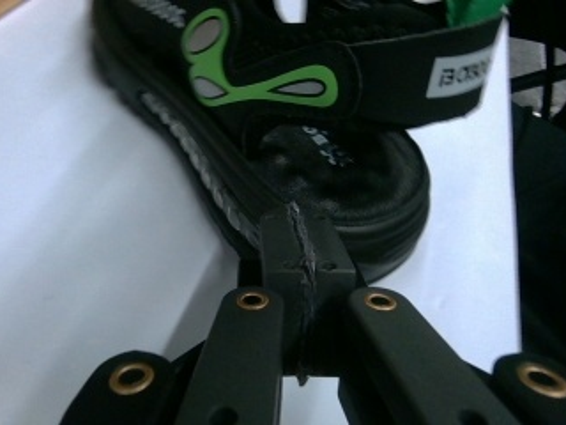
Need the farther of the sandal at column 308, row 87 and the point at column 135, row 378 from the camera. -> the sandal at column 308, row 87
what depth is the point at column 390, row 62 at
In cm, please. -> 9.8 cm
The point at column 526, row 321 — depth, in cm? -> 25.7 cm
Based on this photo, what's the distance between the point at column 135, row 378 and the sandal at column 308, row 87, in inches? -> 3.4 in
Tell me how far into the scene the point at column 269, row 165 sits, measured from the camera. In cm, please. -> 12.4 cm
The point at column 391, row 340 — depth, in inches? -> 2.4 in
